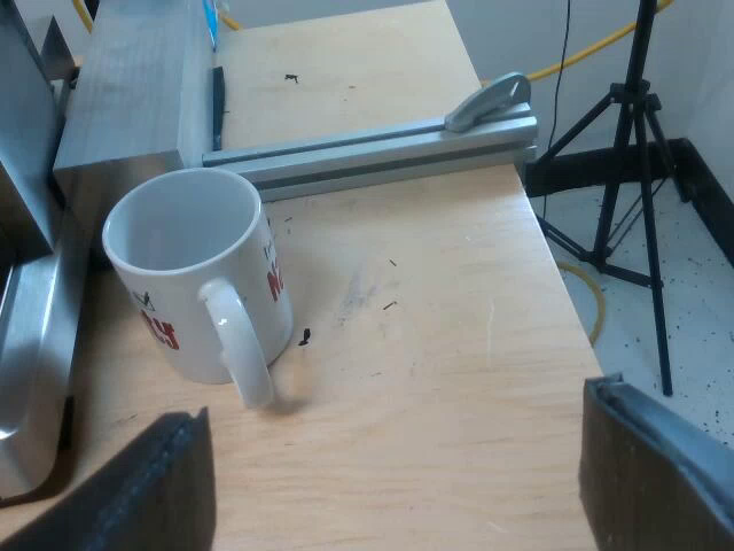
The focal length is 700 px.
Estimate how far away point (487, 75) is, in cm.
127.6
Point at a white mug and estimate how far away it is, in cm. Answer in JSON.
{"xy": [194, 277], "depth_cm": 33.6}
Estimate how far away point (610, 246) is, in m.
1.46
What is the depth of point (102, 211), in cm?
44.8
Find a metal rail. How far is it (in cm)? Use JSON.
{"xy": [380, 149], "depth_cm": 49.0}
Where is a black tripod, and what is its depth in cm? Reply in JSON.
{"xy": [639, 130], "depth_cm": 113.5}
